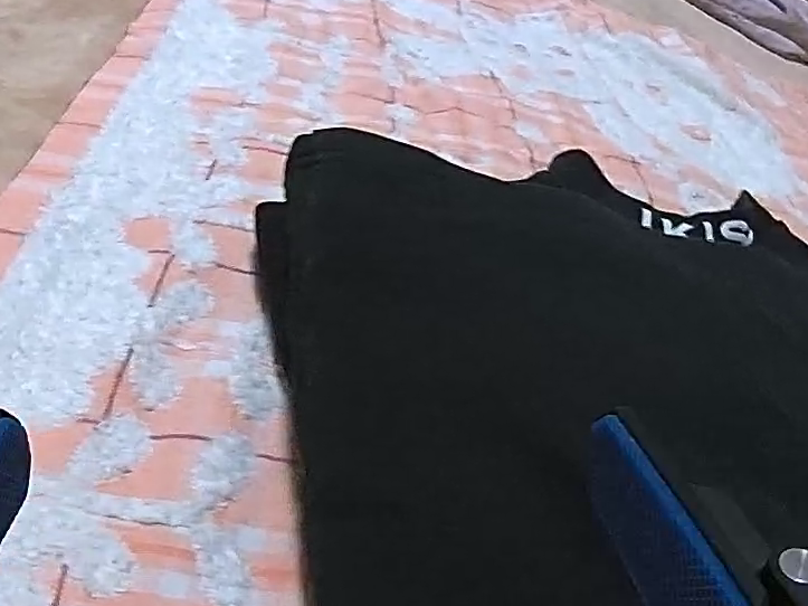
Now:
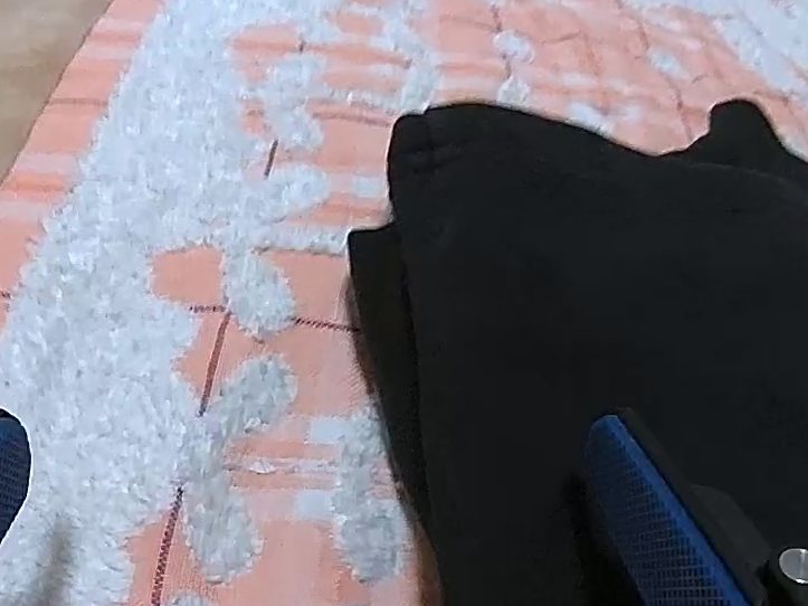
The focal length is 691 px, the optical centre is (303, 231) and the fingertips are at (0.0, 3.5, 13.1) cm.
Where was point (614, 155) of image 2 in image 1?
[455, 173]
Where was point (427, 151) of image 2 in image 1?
[311, 155]
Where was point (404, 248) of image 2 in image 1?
[287, 213]
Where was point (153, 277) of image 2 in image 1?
[124, 233]
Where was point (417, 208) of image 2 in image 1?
[300, 188]
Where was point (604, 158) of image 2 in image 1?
[445, 173]
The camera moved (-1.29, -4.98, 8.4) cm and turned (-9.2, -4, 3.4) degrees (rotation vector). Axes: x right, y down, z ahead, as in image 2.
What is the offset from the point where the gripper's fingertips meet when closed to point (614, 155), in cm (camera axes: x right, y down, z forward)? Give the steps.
In image 1: (455, 173)
Lens distortion: too large to triangulate
Depth by eye: about 17.2 cm
Right of the camera: about 8.4 cm
Down from the camera: about -2.0 cm
From the fingertips = (right, down, depth) - fingertips = (8.4, -2.0, 17.2) - (0.0, 3.5, 13.1) = (8.4, -5.5, 4.1) cm
If I closed now, would that point be between the fingertips? no
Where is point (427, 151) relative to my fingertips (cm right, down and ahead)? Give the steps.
In image 1: (311, 155)
Lens distortion: small
With the camera's turn undone = (311, 155) rotated by (9.2, 4, -3.4) degrees = (352, 37)
Shift in y = 37 - 151 = -114 px
Pixels from centre = 37 - 231 = -194 px
Depth = (focal length * move down - pixels from centre * move ahead) / shift = (691 * (-4.98) - (-194) * 8.4) / (-114) = (-3441.18 - (-1629.6)) / (-114) = -1811.58 / (-114) = 15.9 cm
Right of the camera = (x - centre x) * depth / focal length = (427 - 303) * 15.9 / 691 = 2.9 cm
Down from the camera = (y - centre y) * depth / focal length = (151 - 231) * 15.9 / 691 = -1.8 cm
From the fingertips = (right, down, depth) - fingertips = (2.9, -1.8, 15.9) - (0.0, 3.5, 13.1) = (2.9, -5.3, 2.8) cm
If I closed now, would that point be between the fingertips? no
